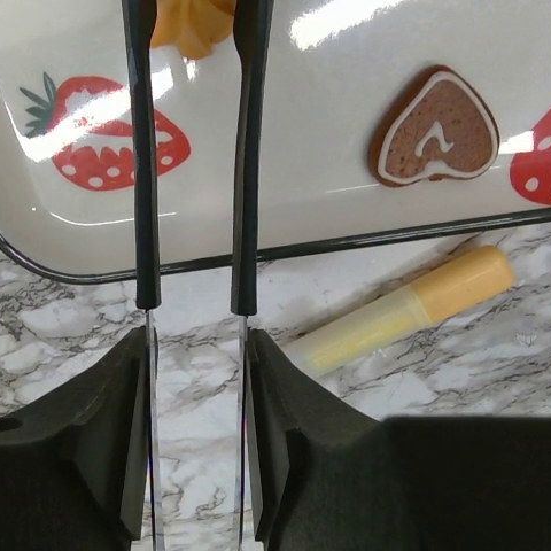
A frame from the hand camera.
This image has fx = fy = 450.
For horizontal centring in the image, the brown heart cookie @ x=437, y=134 has to move to the left.
Relative to the brown heart cookie @ x=437, y=134, the tray @ x=24, y=77 is on the left in the image.
